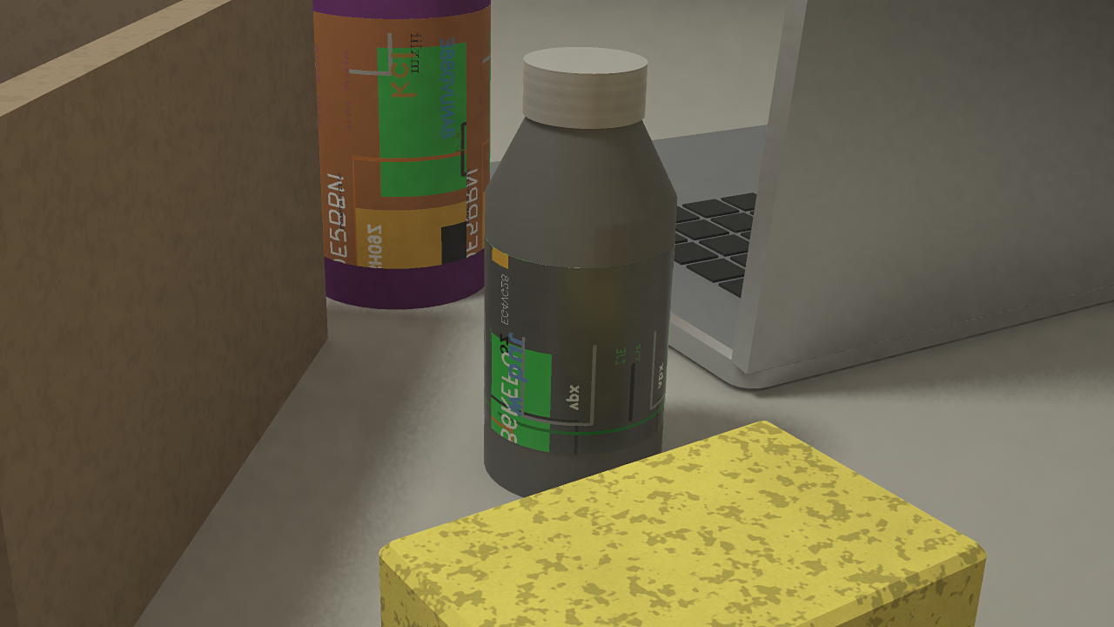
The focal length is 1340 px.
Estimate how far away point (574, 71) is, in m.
0.31
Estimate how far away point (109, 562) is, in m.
0.28
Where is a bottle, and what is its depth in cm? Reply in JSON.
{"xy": [576, 276], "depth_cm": 31.8}
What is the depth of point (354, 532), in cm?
32.9
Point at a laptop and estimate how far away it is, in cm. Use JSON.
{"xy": [899, 187], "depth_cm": 39.5}
